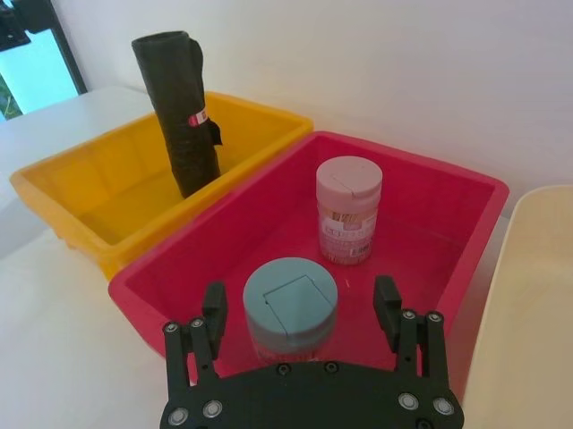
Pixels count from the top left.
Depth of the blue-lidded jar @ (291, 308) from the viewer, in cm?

17

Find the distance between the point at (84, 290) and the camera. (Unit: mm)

296

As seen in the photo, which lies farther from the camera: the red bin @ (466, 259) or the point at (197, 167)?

point at (197, 167)

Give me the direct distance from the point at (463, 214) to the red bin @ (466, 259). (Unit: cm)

9

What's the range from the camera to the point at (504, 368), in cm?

23

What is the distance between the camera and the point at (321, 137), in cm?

34

